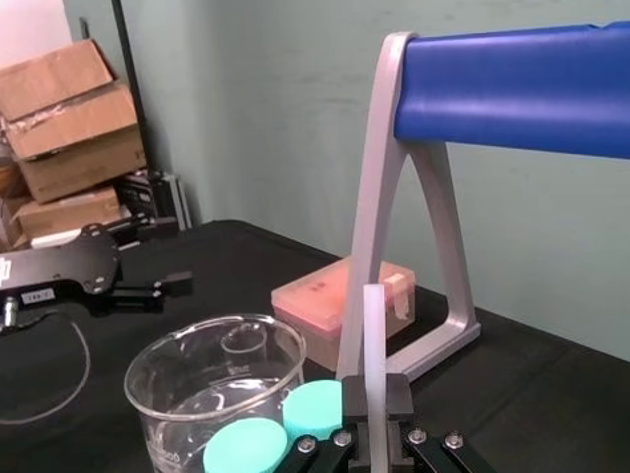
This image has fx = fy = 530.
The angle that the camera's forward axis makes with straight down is 69°.
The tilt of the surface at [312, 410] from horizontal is 2°.
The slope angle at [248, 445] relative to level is 1°.
